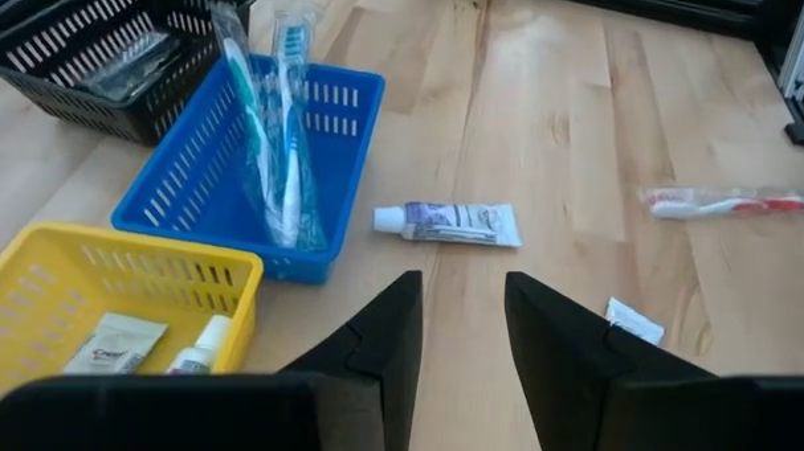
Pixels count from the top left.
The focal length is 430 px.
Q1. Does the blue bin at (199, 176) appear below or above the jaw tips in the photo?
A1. above

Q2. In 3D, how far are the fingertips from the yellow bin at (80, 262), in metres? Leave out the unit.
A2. 0.207

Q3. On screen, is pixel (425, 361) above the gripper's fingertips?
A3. no

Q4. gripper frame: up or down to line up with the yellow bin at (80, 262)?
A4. down

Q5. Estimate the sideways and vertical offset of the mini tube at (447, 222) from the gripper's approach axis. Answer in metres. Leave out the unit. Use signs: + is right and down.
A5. (0.002, 0.042)

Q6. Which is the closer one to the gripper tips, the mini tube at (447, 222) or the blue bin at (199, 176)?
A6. mini tube

